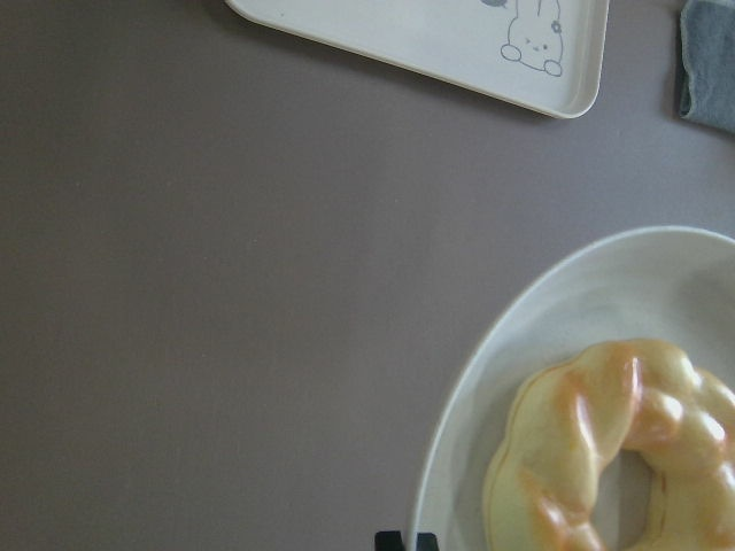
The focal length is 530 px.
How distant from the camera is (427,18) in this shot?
1.239 ft

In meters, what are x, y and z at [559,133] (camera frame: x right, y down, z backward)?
(0.154, -0.116, -0.428)

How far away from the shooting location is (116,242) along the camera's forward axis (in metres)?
0.30

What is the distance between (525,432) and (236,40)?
0.936 feet

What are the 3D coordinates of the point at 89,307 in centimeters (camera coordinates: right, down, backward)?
(-15.7, 1.6, -30.0)

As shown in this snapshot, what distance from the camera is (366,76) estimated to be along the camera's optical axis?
14.28 inches

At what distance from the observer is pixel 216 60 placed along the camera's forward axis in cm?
32.4

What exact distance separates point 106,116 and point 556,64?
1.084ft

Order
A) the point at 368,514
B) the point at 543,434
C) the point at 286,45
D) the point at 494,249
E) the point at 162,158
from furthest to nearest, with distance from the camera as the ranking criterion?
the point at 494,249
the point at 368,514
the point at 286,45
the point at 162,158
the point at 543,434

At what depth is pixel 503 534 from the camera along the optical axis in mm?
161

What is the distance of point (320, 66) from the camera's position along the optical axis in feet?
1.15

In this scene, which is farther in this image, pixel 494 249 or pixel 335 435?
pixel 494 249

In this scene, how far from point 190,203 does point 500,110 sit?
0.782 ft

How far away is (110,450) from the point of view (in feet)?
1.00

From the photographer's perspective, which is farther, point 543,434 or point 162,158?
point 162,158

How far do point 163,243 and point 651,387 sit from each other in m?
0.26

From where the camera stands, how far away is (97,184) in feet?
0.99

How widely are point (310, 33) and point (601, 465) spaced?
297 millimetres

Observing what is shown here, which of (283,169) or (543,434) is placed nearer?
(543,434)

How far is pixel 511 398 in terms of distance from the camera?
0.18m

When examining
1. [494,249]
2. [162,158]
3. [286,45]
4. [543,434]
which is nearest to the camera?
[543,434]

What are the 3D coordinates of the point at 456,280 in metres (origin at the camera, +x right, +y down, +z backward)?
(0.065, 0.002, -0.394)

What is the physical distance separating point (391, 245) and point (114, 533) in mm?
244
